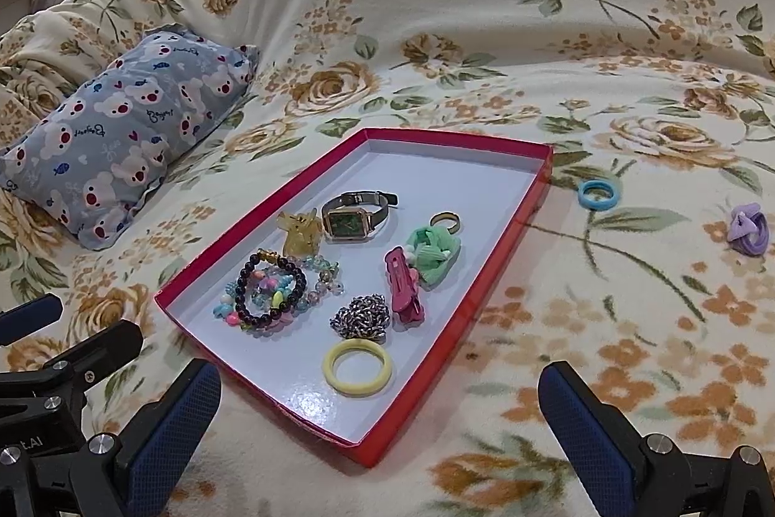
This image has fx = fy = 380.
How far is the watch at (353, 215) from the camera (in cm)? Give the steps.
Physical size ≈ 5.0 cm
Opposite edges: (322, 216), (387, 214)
Apparent size = √((387 - 322)² + (216 - 214)²) = 65 px
Distance = focal length × physical size / apparent size = 380 × 5.0 / 65 = 29.2 cm
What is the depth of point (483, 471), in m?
0.132
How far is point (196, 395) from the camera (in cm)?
9.4
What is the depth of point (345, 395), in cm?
18.9
